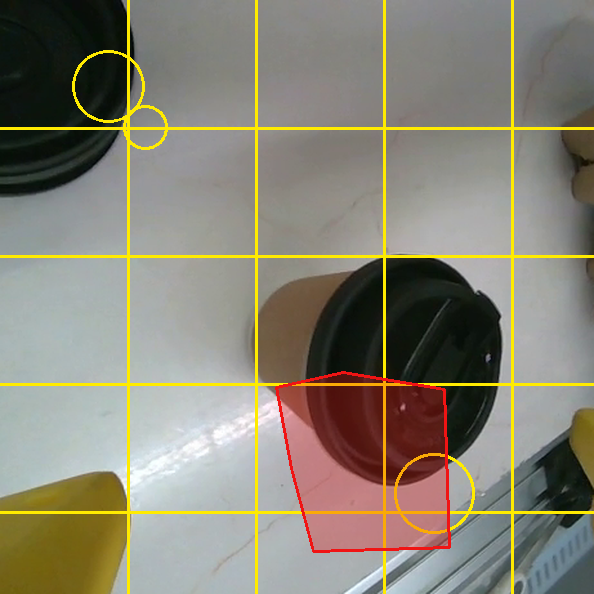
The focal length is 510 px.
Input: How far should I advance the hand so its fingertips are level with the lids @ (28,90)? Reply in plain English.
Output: About 0.110 metres, forward only.
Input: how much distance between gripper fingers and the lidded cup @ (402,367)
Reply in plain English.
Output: Around 0.088 metres, I'd say.
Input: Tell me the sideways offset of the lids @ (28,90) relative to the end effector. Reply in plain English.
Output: Roughly 0.108 metres to the left.
